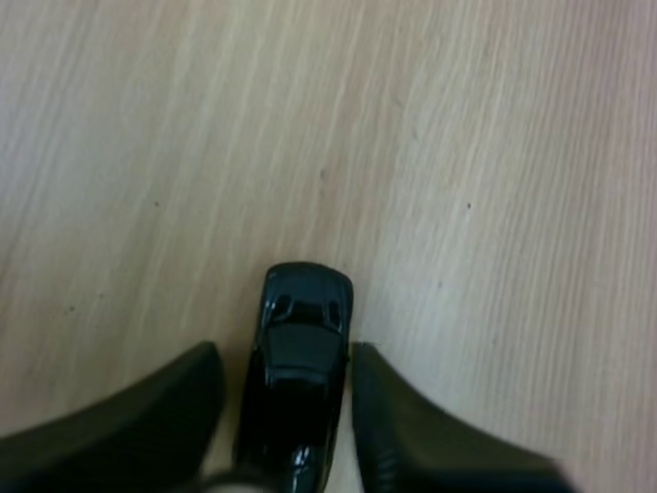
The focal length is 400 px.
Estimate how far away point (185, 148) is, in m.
0.125
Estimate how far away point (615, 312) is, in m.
0.146
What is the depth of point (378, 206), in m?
0.134
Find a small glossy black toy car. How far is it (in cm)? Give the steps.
Pixel: (298, 359)
Opposite edges: (248, 369), (342, 385)
Apparent size = √((342 − 248)² + (385 − 369)²) = 95 px
Actual size ≈ 2.7 cm
Depth = focal length × actual size / apparent size = 400 × 2.7 / 95 = 11.4 cm
